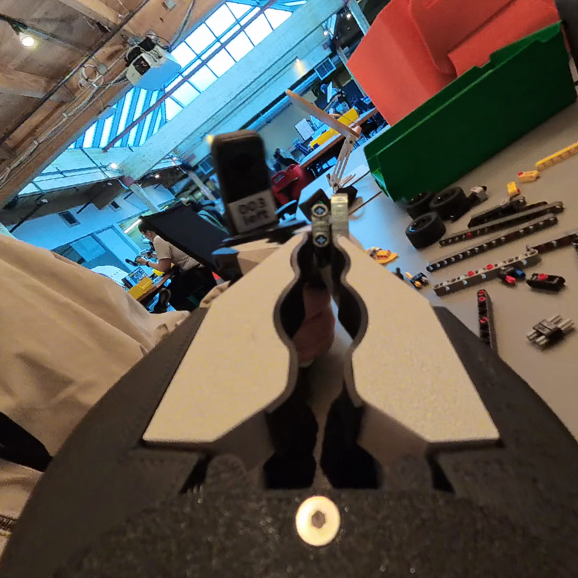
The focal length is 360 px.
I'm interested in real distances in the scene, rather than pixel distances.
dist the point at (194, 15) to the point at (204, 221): 4.4m
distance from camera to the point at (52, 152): 5.0m
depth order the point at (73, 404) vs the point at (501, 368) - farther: The point at (73, 404)
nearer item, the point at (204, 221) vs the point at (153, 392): The point at (153, 392)
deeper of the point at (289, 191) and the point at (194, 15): The point at (194, 15)
